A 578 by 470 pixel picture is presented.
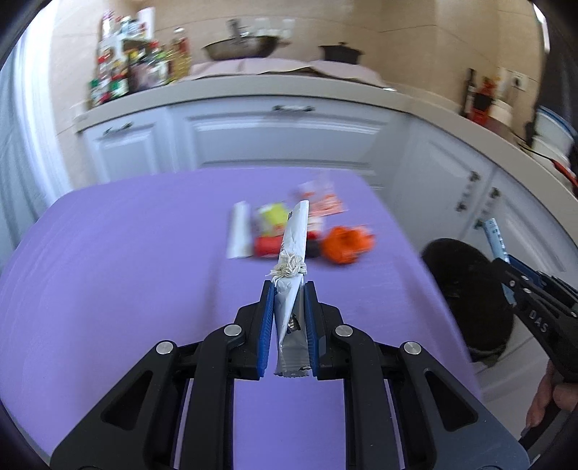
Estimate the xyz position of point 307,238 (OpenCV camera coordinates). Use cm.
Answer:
(2.0, 0.5, 25.3)

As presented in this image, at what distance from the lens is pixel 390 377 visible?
61mm

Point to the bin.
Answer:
(466, 285)

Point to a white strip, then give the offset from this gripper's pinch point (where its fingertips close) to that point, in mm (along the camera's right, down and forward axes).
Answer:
(238,235), offset (-61, -33, 133)

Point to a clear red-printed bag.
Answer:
[323,201]

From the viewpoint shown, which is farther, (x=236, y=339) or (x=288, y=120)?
(x=288, y=120)

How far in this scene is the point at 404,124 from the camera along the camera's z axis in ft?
2.109

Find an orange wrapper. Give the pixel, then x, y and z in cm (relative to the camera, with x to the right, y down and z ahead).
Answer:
[344,246], at (5.7, 1.3, 22.8)

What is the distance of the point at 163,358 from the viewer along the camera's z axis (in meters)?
0.057

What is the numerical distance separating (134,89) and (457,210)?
106.9 centimetres

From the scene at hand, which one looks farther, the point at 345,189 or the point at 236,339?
the point at 345,189

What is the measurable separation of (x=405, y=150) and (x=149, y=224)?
0.805 m

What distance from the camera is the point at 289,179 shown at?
0.387 metres

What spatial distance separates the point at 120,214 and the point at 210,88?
440 mm

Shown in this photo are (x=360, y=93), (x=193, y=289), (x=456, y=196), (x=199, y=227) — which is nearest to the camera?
(x=193, y=289)

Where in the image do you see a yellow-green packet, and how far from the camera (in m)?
[273,214], 0.252 m

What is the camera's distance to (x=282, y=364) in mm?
89

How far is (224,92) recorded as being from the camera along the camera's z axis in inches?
20.55

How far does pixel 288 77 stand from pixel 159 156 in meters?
0.480

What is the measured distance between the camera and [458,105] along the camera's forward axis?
2.024 ft

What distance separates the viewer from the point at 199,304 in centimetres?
19.5

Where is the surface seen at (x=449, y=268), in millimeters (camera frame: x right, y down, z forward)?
(371, 82, 419)

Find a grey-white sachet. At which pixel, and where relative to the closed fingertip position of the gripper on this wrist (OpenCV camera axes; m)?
(294, 246), offset (0.003, -0.027, 0.003)
